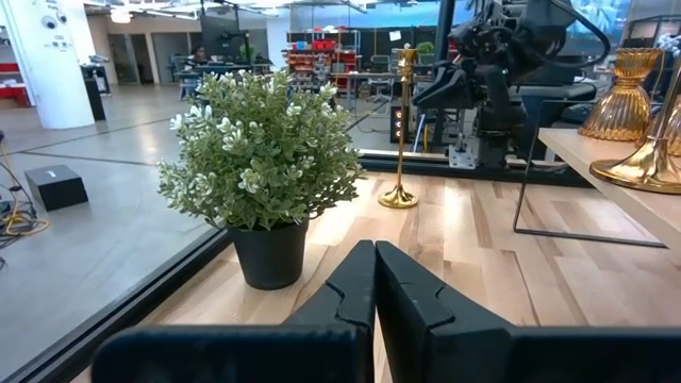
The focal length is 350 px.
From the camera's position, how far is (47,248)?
212.5 centimetres

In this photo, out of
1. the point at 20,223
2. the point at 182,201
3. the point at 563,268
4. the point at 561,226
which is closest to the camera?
the point at 182,201

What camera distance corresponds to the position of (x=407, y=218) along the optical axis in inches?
20.77

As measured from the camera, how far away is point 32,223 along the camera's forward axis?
2414mm

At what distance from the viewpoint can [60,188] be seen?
8.793 ft

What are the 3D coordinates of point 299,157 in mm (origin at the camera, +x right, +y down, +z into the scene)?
(-35, -30, 278)

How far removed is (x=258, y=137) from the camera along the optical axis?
0.257m

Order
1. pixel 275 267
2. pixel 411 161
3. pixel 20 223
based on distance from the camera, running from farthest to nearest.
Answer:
pixel 20 223, pixel 411 161, pixel 275 267

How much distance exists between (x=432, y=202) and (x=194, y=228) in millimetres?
2158

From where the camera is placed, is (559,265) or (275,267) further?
(559,265)

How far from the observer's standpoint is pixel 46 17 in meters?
3.429

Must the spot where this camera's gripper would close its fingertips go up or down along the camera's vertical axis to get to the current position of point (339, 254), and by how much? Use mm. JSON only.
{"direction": "down", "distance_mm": 56}

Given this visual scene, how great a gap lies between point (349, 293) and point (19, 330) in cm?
207.3

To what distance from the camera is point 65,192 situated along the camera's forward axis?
270.5 centimetres

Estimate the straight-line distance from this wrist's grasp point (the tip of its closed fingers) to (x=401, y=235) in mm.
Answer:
379

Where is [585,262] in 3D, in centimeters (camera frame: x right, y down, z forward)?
(29.3, 8.2, 41.3)

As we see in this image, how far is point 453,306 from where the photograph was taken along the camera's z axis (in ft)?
0.211

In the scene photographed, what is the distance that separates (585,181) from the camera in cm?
64.5

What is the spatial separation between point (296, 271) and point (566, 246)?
1.154 ft

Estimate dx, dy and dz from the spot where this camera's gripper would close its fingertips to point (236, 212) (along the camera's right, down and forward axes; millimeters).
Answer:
(-95, -5, 166)

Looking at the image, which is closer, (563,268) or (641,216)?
(641,216)

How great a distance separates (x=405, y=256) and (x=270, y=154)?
0.624 feet

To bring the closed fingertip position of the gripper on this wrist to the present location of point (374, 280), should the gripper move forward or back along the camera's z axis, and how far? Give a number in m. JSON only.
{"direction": "back", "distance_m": 0.029}

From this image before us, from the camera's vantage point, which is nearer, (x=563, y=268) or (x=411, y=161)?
(x=563, y=268)

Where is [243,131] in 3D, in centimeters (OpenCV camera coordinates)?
(-7.7, -4.9, 26.4)

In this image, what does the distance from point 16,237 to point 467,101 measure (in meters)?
2.923

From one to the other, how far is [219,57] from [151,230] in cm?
226.4
